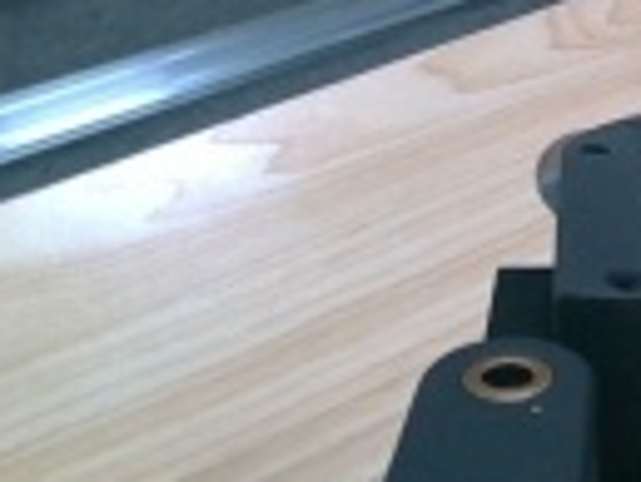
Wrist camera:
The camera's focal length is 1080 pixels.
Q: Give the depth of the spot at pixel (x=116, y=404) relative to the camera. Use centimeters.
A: 31.9 centimeters
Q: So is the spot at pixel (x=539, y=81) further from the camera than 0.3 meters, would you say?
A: yes
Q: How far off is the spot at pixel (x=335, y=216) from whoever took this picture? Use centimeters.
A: 36.0 centimeters
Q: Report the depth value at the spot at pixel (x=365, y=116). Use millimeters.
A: 388 millimeters
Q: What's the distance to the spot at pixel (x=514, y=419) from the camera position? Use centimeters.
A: 6.8 centimeters
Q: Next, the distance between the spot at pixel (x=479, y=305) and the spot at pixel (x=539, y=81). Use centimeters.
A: 10.8 centimeters
